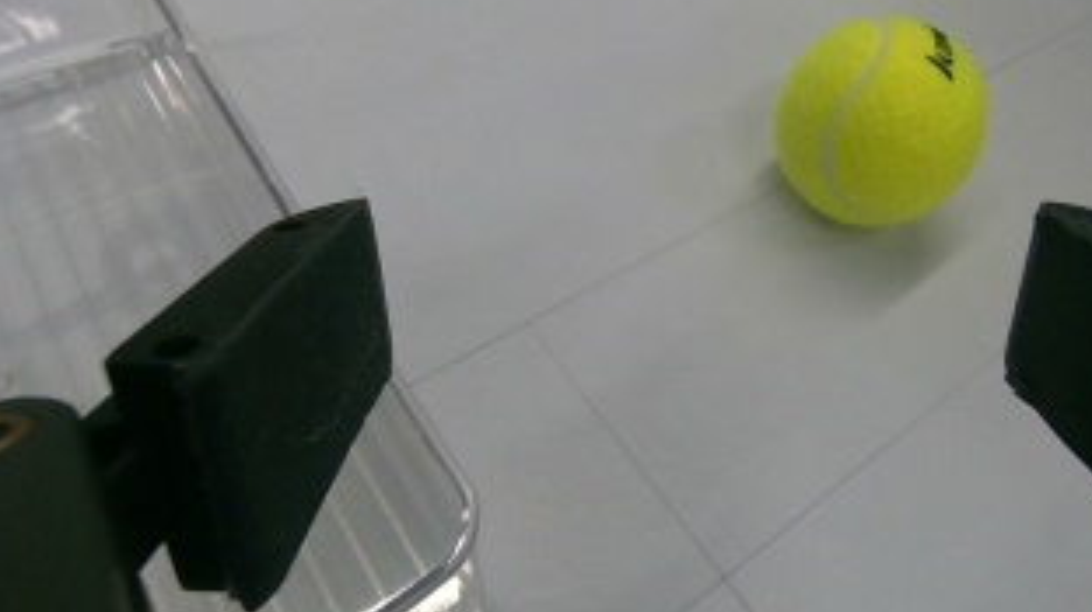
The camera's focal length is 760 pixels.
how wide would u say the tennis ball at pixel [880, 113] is roughly 6.1 cm
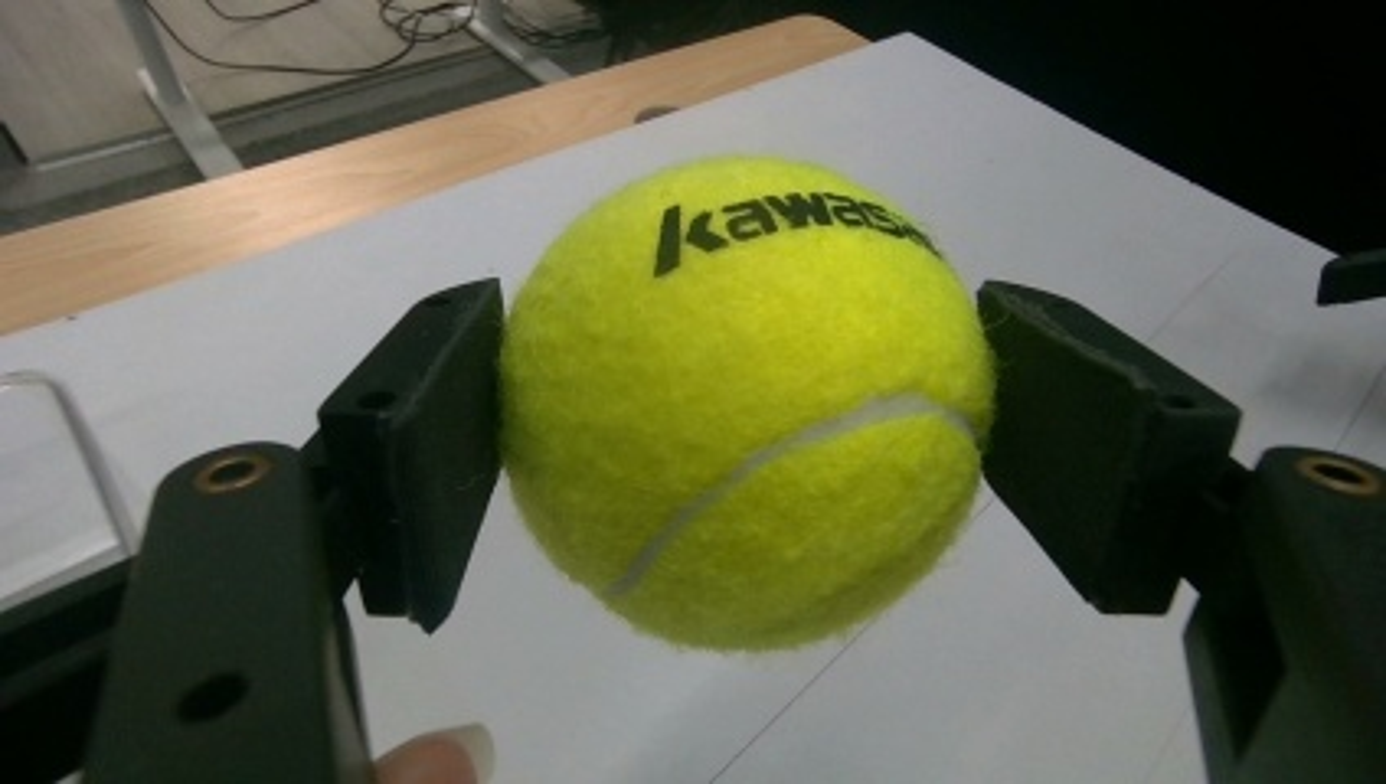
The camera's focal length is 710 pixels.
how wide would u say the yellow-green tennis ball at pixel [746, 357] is roughly 5.5 cm
